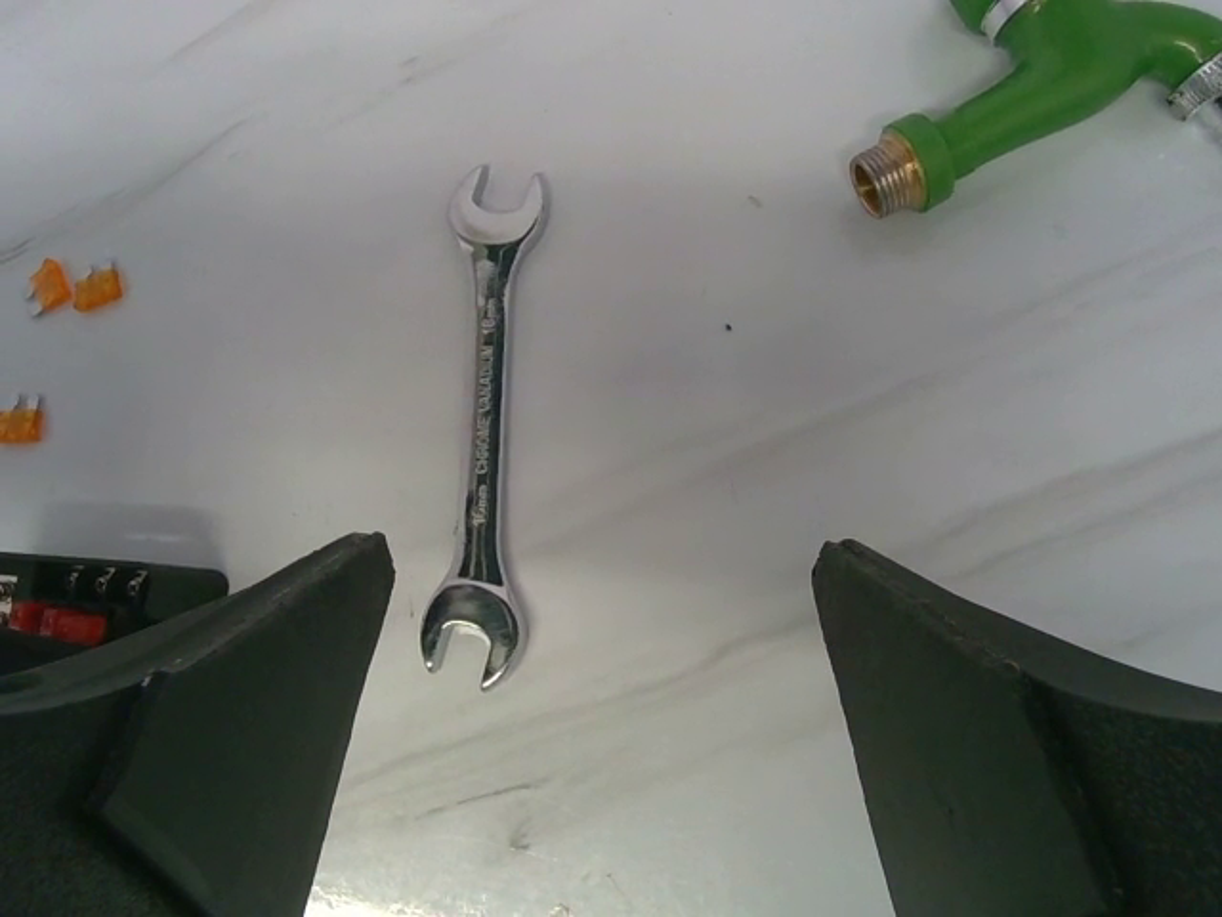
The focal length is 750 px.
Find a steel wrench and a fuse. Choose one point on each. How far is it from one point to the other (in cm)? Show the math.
Steel wrench: at (472, 600), depth ≈ 22.8 cm
Fuse: at (23, 419), depth ≈ 28.3 cm
Difference across the image ≈ 19.1 cm
Depth difference = 28.3 − 22.8 = 5.5 cm
Straight-line distance = √(difference across the image² + depth difference²) = √(19.1² + 5.5²) = 19.9 cm
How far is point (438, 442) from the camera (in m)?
0.25
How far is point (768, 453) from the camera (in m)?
0.22
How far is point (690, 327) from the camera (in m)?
0.24
